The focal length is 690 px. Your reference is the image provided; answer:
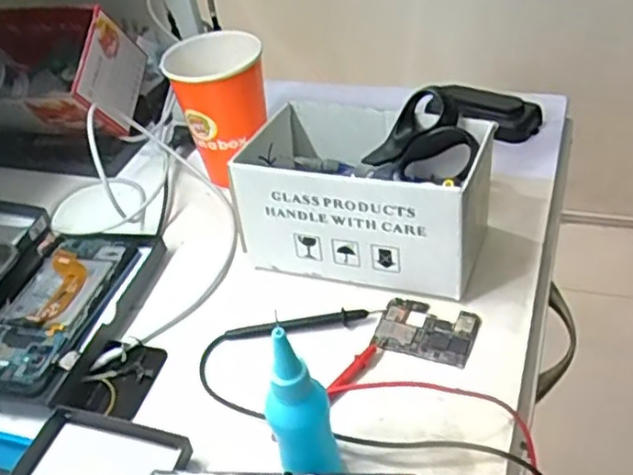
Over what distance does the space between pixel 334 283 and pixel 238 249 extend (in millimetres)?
91

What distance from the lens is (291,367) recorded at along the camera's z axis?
1.142 feet

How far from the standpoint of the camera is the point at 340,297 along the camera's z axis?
54.4 centimetres

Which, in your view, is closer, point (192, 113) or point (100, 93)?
point (192, 113)

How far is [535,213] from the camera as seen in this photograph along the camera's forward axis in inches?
22.52

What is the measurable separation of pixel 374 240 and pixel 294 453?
0.558 ft

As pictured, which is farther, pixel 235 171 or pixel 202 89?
pixel 202 89

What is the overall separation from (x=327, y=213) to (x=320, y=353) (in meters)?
0.103

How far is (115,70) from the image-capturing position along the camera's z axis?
69.4 cm

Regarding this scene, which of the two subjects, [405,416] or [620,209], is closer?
[405,416]

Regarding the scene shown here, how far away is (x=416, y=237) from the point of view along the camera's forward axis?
1.578 feet

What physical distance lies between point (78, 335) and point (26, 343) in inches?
1.48

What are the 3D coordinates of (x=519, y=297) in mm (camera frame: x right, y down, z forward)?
(147, 44, 501)

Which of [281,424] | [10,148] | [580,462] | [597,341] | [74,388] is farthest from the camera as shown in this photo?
[597,341]

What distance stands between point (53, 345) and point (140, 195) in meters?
0.212

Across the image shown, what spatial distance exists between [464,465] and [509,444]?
1.39 inches

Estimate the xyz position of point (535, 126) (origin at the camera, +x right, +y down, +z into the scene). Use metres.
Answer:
(0.209, -0.106, 0.660)

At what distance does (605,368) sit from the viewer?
140.7 cm

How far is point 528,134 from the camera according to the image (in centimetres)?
65.7

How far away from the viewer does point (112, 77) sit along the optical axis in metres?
0.690

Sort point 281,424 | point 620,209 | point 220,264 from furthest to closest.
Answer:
point 620,209, point 220,264, point 281,424

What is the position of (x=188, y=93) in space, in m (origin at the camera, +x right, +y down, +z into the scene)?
(-0.110, -0.123, 0.593)

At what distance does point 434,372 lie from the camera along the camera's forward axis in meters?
0.461
